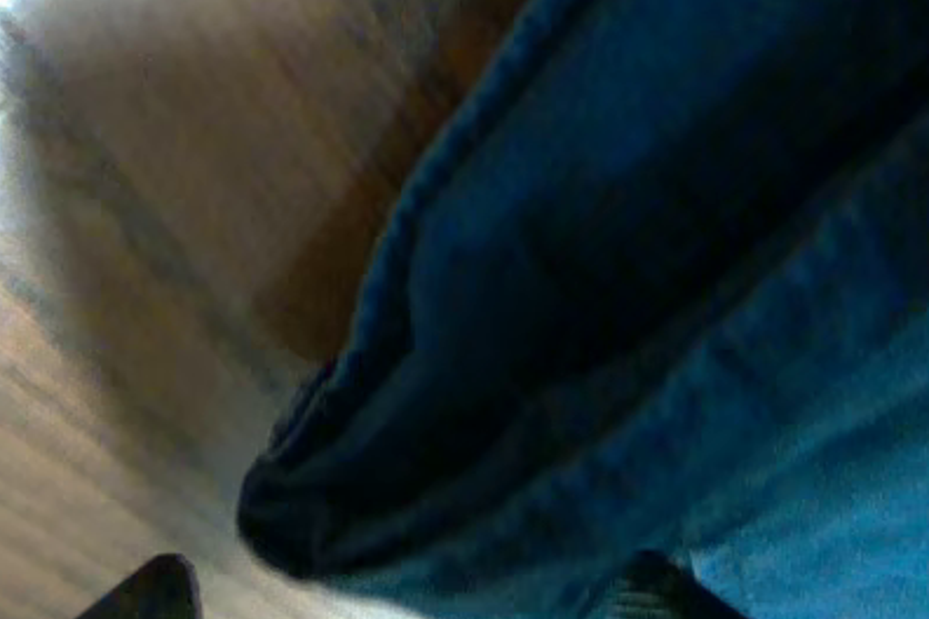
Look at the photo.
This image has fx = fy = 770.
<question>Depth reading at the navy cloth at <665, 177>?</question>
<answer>Its depth is about 7.1 cm.</answer>
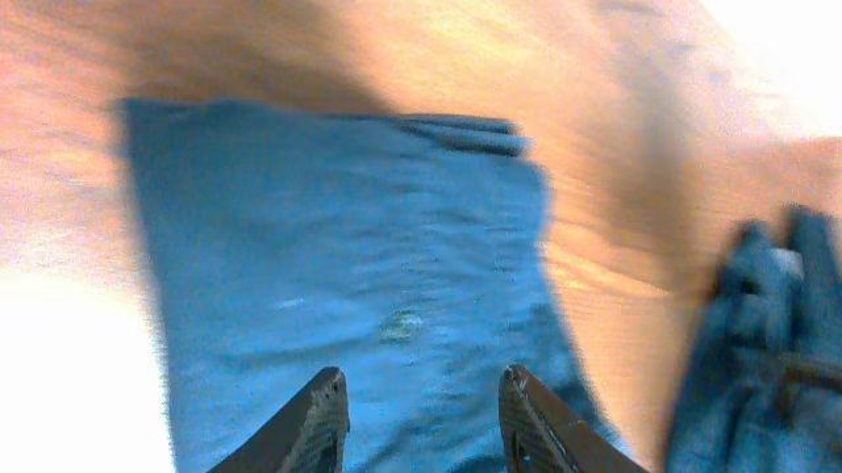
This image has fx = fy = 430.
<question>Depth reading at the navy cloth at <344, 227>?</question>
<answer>Its depth is about 25.2 cm.</answer>
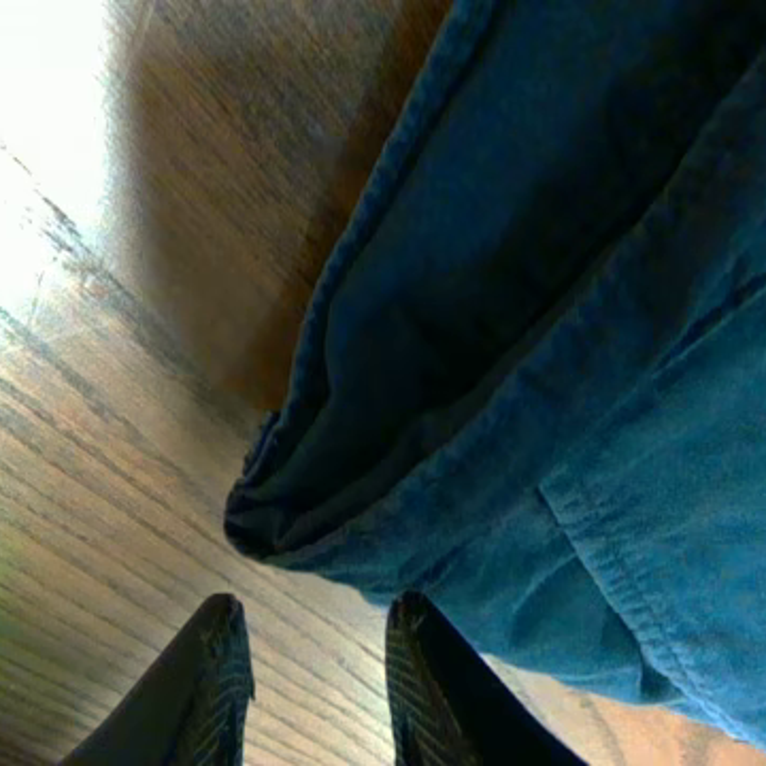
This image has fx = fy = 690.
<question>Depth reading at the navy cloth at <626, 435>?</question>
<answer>Its depth is about 10.8 cm.</answer>
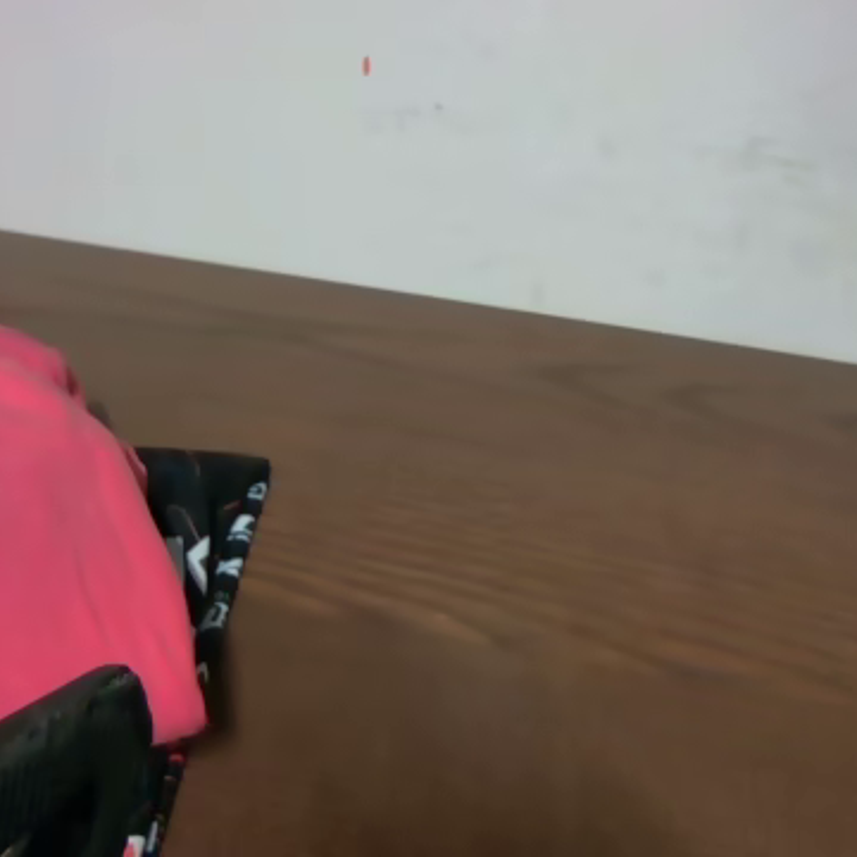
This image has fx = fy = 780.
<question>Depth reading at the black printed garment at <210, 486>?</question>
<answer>Its depth is about 36.0 cm.</answer>
